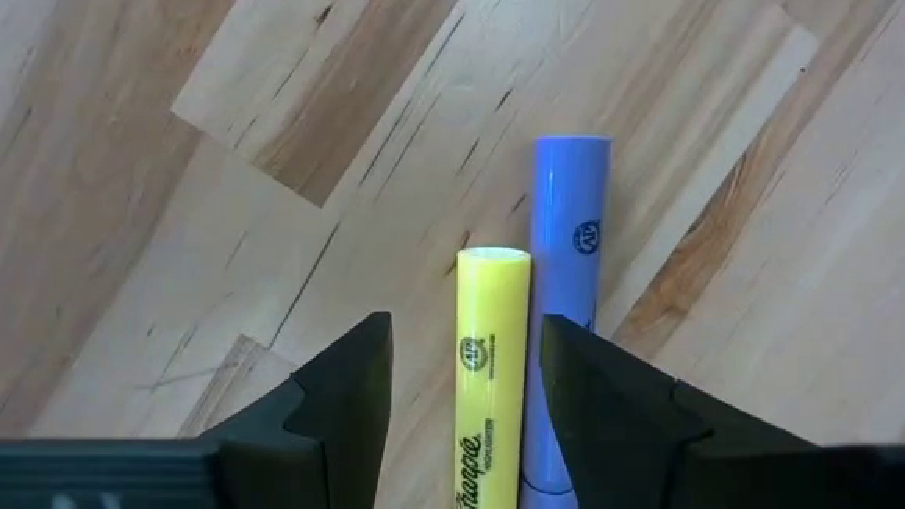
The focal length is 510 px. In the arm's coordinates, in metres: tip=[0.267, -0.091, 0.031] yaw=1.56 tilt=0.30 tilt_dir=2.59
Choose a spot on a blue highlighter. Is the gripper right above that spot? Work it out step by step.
Blue highlighter: at (569, 264)
Spot straight below the gripper: (460, 324)
Offset right in the picture: about 0.027 m
Offset up in the picture: about 0.014 m
Picture right, in the arm's axes = (cos(yaw), sin(yaw)) = (cos(1.56), sin(1.56)) = (0.011, 1.000)
Picture up, in the arm's axes = (-sin(yaw), cos(yaw)) = (-1.000, 0.011)
Move = offset right * picture right + offset up * picture up = 0.027 * (0.011, 1.000) + 0.014 * (-1.000, 0.011) = (-0.014, 0.027) m
New position = tip + move = (0.267, -0.091) + (-0.014, 0.027) = (0.253, -0.064) m
Length of the move = sqrt((-0.014)^2 + 0.027^2) = 0.030 m
Lined up (within 0.02 m)? 0.030 >= 0.02, so no
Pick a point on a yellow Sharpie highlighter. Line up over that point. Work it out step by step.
Yellow Sharpie highlighter: at (491, 389)
Spot straight below the gripper: (460, 324)
Offset right in the picture: about 0.008 m
Offset up in the picture: about -0.017 m
Picture right, in the arm's axes = (cos(yaw), sin(yaw)) = (cos(1.56), sin(1.56)) = (0.011, 1.000)
Picture up, in the arm's axes = (-sin(yaw), cos(yaw)) = (-1.000, 0.011)
Move = offset right * picture right + offset up * picture up = 0.008 * (0.011, 1.000) + (-0.017) * (-1.000, 0.011) = (0.017, 0.008) m
New position = tip + move = (0.267, -0.091) + (0.017, 0.008) = (0.284, -0.083) m
Length of the move = sqrt(0.017^2 + 0.008^2) = 0.019 m
Lined up before moving (within 0.02 m)? 0.019 < 0.02, so yes
